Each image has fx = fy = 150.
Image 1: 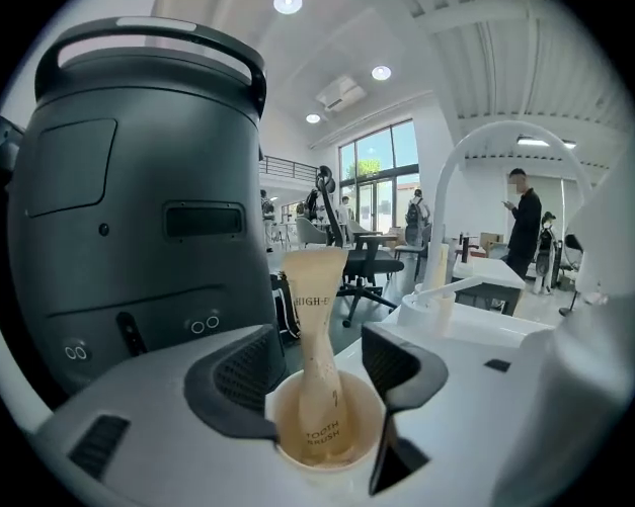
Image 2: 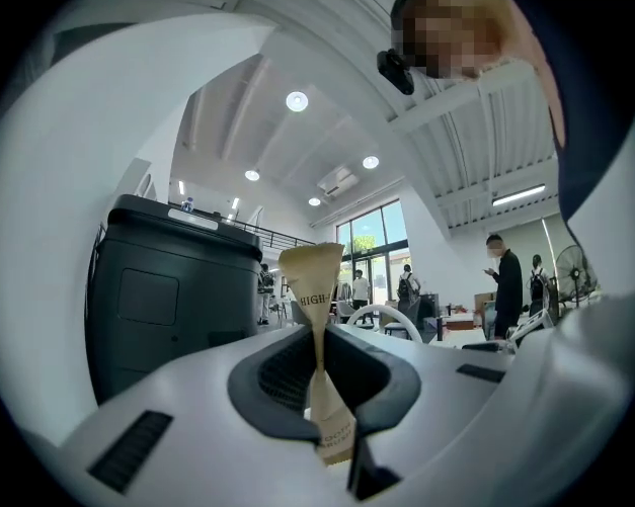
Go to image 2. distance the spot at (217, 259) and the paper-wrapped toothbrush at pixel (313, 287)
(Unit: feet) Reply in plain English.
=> The estimated distance from the paper-wrapped toothbrush at pixel (313, 287) to the spot at (217, 259) is 1.4ft.
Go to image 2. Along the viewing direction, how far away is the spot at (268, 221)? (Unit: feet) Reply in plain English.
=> The camera depth at the spot at (268, 221) is 20.0ft.
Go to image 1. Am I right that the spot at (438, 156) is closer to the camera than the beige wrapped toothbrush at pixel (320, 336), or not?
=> no
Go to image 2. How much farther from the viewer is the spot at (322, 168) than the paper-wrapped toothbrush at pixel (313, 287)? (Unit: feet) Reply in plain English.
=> The spot at (322, 168) is more remote from the camera than the paper-wrapped toothbrush at pixel (313, 287) by 16.7ft.
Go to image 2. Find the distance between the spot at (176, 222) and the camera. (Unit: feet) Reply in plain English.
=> From the look of it, the spot at (176, 222) is 0.9ft from the camera.
